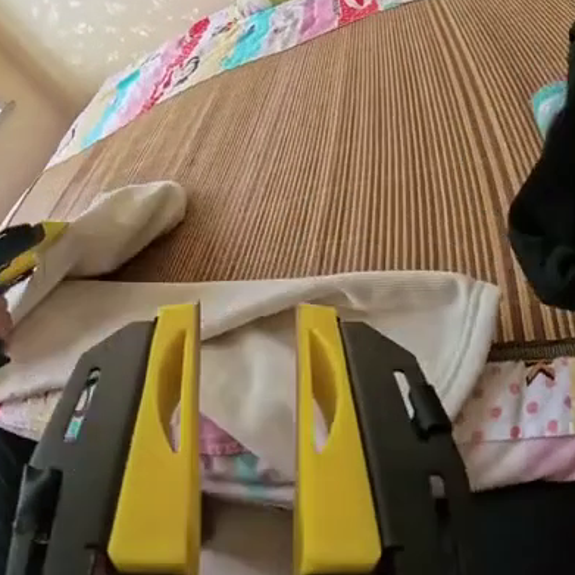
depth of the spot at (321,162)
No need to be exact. 24 inches
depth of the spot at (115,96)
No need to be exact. 69 inches
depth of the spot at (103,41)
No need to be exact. 76 inches
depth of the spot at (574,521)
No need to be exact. 9 inches
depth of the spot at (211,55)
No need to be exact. 52 inches
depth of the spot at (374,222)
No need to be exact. 20 inches
